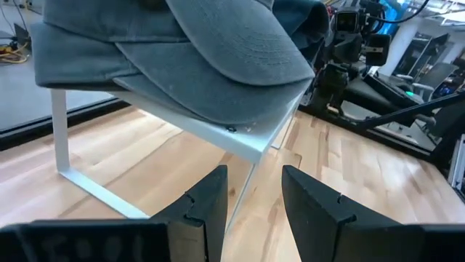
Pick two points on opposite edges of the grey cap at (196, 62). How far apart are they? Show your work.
Physical size ≈ 21.5 cm
Endpoints: (34, 62), (308, 62)
Size in the image = 308 - 34 = 274 px
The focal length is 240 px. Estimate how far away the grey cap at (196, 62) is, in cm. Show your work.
Distance = focal length × physical size / size in the image = 240 × 21.5 / 274 = 18.8 cm
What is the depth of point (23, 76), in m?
2.08
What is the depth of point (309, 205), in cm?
7.6
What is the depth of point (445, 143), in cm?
60.9
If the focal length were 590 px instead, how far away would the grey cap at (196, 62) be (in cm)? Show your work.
Distance = focal length × physical size / size in the image = 590 × 21.5 / 274 = 46.3 cm
